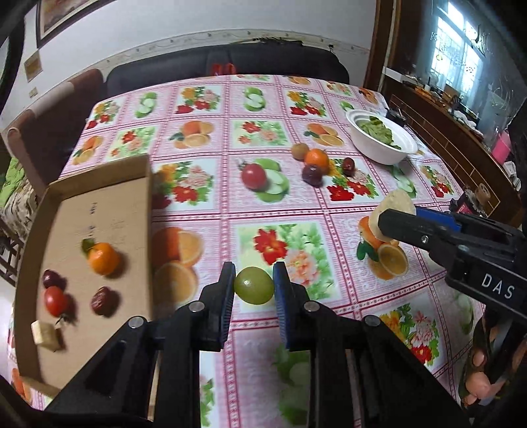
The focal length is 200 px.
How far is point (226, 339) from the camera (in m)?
0.074
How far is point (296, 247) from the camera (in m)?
0.209
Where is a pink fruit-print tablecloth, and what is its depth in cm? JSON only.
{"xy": [204, 217], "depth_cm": 22.9}
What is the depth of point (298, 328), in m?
0.072
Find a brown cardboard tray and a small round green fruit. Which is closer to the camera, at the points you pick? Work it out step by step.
Brown cardboard tray: at (99, 210), depth: about 22.1 cm
Small round green fruit: at (254, 290), depth: about 10.9 cm
Depths: 10.9 < 22.1
Answer: small round green fruit
